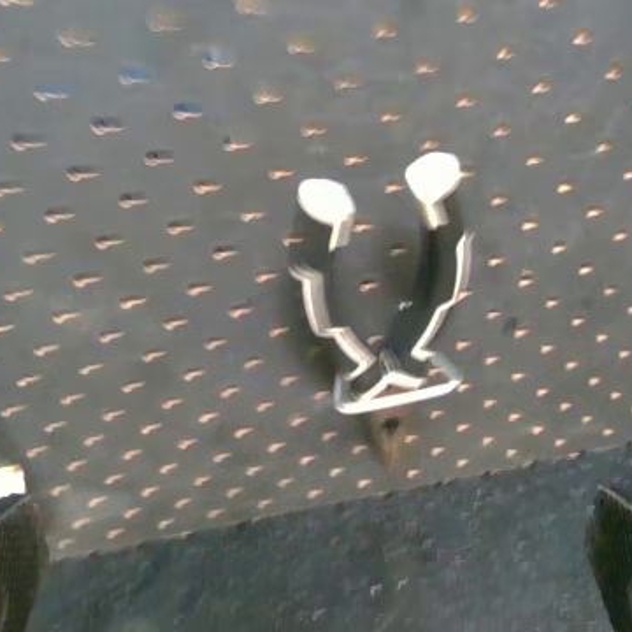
Horizontally, the pegboard @ <78, 141> is offset from the gripper to the left.
Along the tool axis, the pegboard @ <78, 141> sits beyond the tool tip by 0.112 metres.
In image space, the end effector points at the pegboard @ <78, 141> after moving up.
